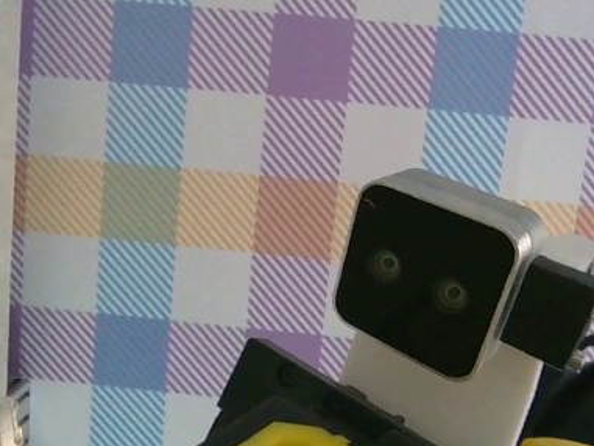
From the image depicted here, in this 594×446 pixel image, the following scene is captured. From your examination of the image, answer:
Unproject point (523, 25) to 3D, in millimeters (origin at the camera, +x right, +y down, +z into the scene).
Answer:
(241, -211, 672)

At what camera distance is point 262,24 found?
0.669m

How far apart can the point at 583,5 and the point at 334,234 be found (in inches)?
14.19

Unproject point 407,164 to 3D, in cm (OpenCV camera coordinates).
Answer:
(12.1, -6.4, 68.6)

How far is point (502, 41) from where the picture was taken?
673mm

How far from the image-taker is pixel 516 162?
68.7cm

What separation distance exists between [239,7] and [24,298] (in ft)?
1.353

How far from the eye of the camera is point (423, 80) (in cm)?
67.7

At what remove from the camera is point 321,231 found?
69.3 centimetres

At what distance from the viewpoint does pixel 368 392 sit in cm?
17.8

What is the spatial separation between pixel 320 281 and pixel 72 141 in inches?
12.66

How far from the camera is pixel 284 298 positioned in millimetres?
700

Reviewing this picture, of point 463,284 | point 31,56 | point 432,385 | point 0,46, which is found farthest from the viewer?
point 31,56

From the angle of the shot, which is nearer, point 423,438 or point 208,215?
point 423,438

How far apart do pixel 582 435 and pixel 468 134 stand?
0.519m

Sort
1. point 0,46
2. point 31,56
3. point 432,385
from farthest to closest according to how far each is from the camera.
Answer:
point 31,56, point 0,46, point 432,385

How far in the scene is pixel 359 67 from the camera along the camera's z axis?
26.56 inches

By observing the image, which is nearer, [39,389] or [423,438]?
[423,438]

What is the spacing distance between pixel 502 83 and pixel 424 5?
119mm

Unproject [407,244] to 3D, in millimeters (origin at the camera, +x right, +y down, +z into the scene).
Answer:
(27, 5, 152)

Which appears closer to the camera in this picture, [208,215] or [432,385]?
[432,385]

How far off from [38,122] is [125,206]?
5.34 inches

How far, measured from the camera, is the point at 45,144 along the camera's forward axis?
0.678 metres
